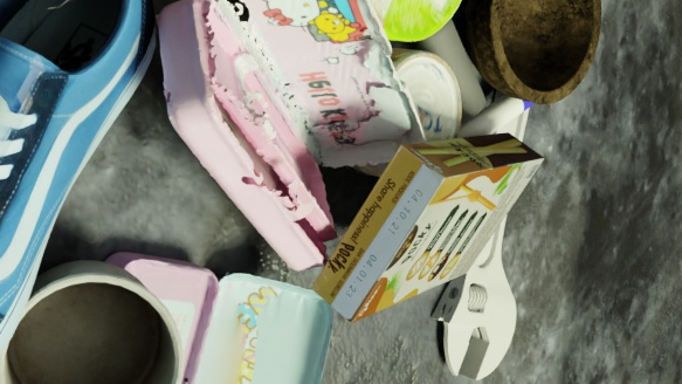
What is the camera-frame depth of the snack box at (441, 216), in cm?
67.6
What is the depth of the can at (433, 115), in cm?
69.5
